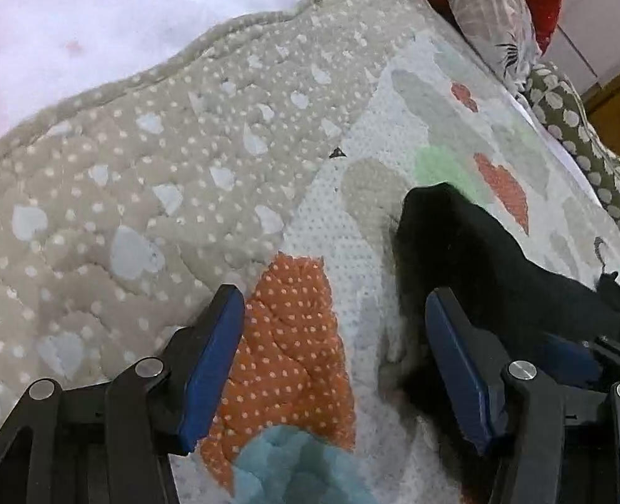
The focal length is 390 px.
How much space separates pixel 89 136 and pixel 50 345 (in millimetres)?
73

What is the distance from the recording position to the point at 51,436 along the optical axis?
0.057 metres

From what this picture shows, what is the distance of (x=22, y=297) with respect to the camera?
0.280 ft

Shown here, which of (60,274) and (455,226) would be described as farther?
(455,226)

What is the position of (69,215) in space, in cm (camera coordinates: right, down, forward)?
(-7.4, -0.9, 10.2)

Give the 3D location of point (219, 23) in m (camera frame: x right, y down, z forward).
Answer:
(-0.053, -0.124, 0.182)

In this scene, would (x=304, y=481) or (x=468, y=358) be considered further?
(x=304, y=481)

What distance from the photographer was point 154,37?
0.539 feet

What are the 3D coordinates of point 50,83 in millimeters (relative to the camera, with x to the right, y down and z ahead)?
(-103, -61, 114)

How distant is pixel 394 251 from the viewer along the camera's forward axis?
20.8 cm

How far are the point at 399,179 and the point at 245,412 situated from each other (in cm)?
18.1

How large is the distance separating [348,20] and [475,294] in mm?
268

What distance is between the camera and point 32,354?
0.271ft

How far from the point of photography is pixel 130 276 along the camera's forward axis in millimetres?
108

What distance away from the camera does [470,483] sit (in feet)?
0.510

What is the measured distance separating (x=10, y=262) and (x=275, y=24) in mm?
218

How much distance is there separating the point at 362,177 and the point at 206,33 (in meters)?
0.122

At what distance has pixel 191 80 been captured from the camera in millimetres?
161

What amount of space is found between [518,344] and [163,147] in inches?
6.97

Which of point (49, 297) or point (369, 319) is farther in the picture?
point (369, 319)

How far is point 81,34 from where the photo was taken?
14.1 centimetres

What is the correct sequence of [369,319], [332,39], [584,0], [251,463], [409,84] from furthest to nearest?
[584,0] → [409,84] → [332,39] → [369,319] → [251,463]

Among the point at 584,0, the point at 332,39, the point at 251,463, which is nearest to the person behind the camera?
the point at 251,463
